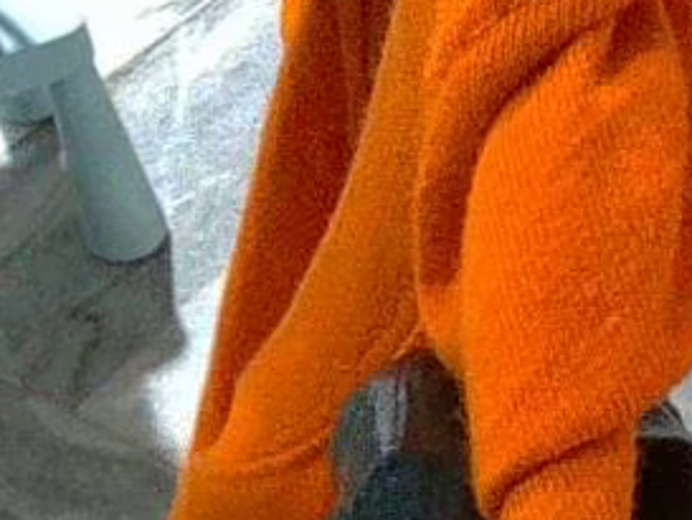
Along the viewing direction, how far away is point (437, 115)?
7.2 centimeters
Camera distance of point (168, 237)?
110.6 centimeters
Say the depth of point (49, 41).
89.2 centimeters
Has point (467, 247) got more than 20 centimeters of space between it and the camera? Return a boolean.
false
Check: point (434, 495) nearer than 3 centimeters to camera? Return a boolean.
false
